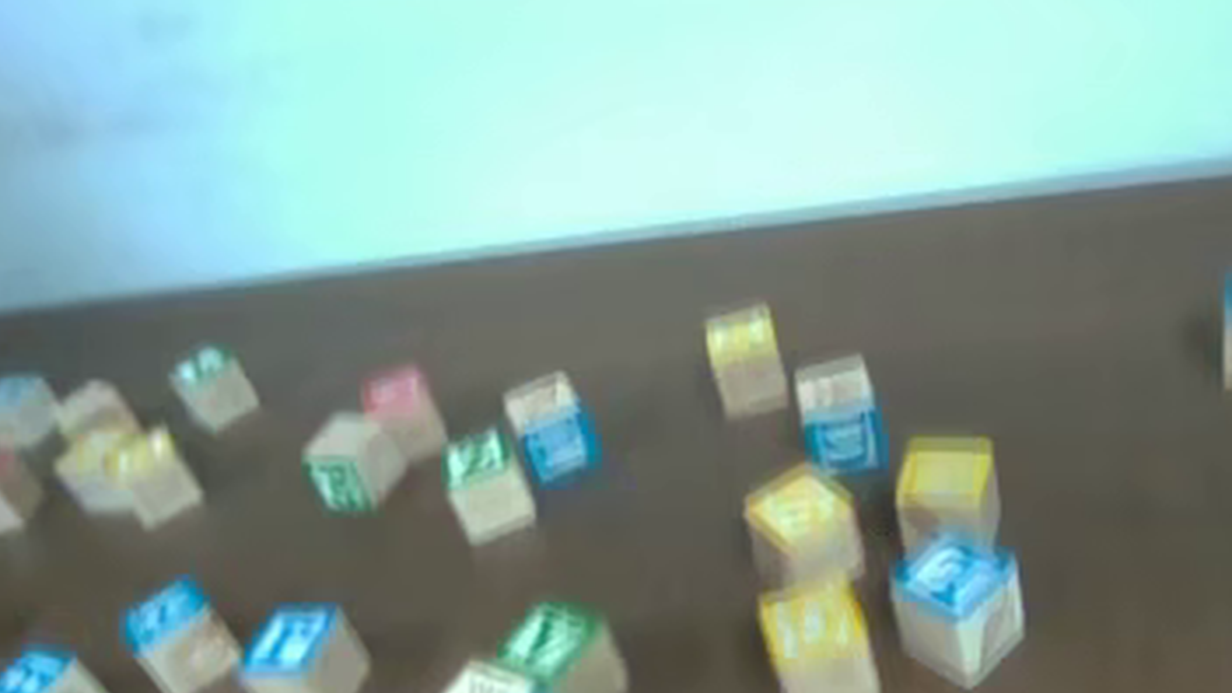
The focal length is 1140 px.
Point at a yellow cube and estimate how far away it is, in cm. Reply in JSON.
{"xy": [806, 617], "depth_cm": 36.4}
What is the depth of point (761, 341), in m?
0.504
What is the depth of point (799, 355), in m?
0.544
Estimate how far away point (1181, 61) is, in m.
0.564
